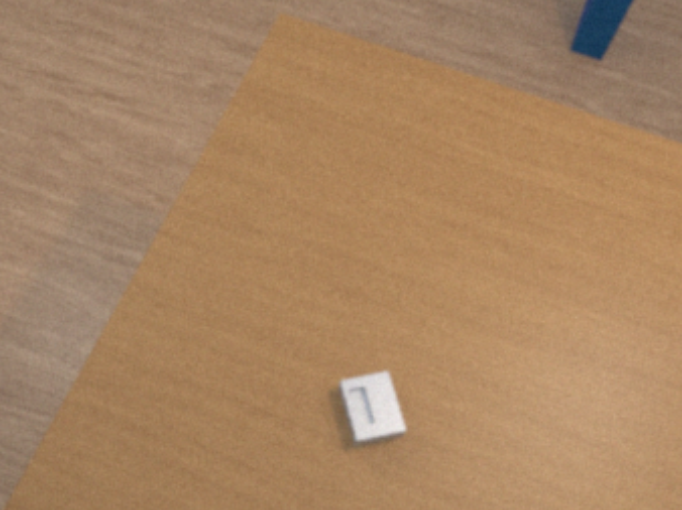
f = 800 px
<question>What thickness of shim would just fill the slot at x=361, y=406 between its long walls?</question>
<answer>2 centimetres</answer>
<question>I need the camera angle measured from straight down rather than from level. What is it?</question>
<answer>32 degrees</answer>
